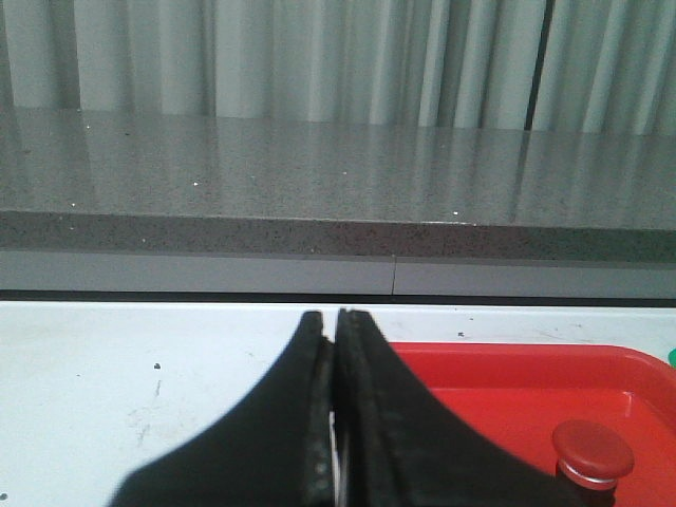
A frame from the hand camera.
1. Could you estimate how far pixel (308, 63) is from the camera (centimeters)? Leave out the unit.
108.0
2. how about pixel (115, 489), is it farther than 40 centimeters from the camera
no
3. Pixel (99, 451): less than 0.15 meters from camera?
no
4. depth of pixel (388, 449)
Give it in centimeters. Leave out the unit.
6.8
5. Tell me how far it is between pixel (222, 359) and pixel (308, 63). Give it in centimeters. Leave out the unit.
77.9
